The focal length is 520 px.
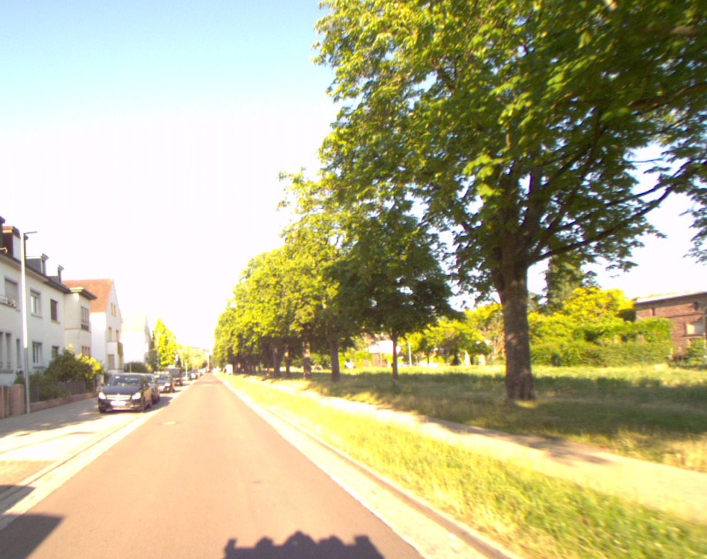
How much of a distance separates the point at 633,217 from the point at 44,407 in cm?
2034

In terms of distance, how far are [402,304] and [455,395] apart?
440 cm

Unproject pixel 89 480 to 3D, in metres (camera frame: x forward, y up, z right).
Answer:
(6.99, -3.05, -4.05)

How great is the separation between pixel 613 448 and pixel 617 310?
64.6 m

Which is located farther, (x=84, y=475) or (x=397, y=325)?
(x=397, y=325)

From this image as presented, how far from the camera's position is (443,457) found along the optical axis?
339 inches

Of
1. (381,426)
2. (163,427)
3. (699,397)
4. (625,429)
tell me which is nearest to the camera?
(625,429)

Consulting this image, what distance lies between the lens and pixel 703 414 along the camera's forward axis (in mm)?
13656

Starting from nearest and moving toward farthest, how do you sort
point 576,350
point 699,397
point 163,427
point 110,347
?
point 163,427
point 699,397
point 110,347
point 576,350

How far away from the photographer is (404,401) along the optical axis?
18.2 m

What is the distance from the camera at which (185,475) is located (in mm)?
7448

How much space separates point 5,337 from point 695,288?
69.5 m

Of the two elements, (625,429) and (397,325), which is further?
(397,325)

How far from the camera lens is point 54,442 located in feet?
34.7

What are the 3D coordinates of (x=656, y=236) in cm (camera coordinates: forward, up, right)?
(1382, 72, 611)

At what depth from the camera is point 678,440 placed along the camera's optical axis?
9773 millimetres

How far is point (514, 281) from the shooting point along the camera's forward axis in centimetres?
1505

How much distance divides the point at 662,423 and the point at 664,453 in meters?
2.97

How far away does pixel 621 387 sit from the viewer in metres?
23.5

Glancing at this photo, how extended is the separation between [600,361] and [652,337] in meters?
7.59

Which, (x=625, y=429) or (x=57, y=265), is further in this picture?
(x=57, y=265)

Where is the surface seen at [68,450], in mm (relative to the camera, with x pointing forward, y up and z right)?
(9719, -3587, -6090)

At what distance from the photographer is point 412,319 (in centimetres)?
2258
